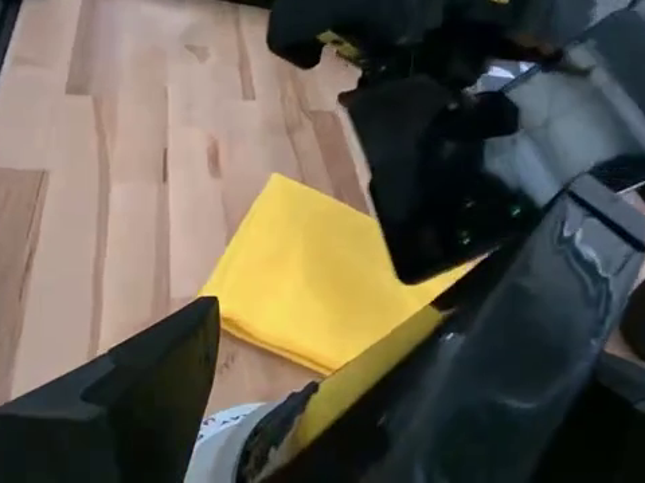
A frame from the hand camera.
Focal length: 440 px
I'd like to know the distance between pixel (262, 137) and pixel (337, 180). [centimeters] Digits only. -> 8.5
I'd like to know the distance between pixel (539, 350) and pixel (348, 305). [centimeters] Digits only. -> 26.7
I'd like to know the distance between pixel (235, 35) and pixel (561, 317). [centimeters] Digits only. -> 53.6
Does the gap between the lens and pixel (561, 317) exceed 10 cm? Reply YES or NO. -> NO.
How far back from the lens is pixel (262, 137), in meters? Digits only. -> 0.425
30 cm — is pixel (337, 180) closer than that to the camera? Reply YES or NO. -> NO.
